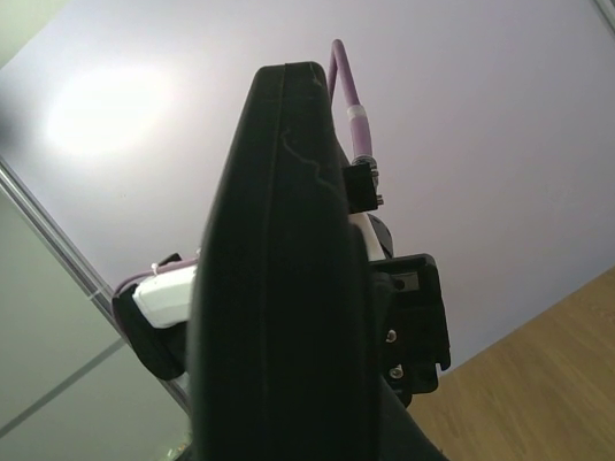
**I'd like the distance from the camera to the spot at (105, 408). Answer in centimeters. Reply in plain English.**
The spot at (105, 408) lies at roughly 96.0 centimeters from the camera.

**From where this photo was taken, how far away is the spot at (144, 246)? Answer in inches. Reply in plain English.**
The distance from the camera to the spot at (144, 246) is 34.2 inches.

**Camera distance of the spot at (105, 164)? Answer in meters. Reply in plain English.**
Relative to the camera, the spot at (105, 164) sits at a depth of 0.839 meters.

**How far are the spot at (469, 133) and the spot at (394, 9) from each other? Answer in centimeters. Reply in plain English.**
The Euclidean distance from the spot at (469, 133) to the spot at (394, 9) measures 24.7 centimeters.

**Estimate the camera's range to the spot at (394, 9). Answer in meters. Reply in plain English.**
In this image, the depth of the spot at (394, 9) is roughly 0.748 meters.

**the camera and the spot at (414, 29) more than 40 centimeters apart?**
yes

